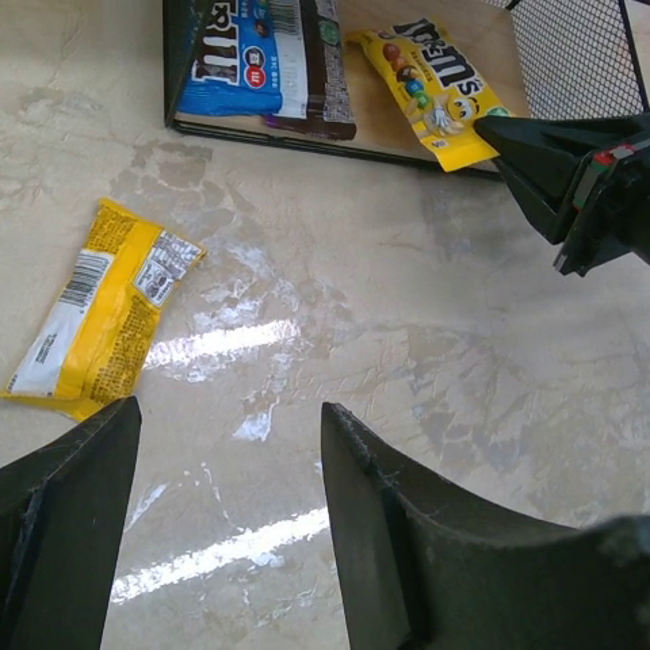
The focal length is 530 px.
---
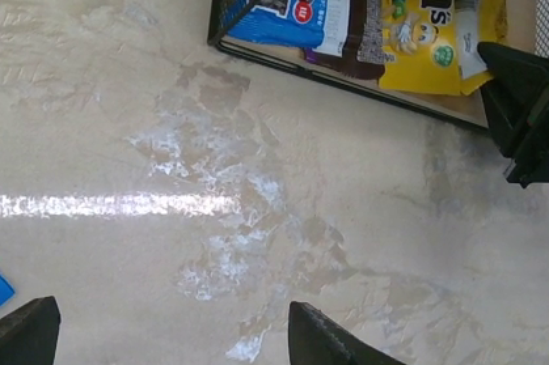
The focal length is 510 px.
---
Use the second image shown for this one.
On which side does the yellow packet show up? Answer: Right.
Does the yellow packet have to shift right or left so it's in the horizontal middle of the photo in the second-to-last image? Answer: Right.
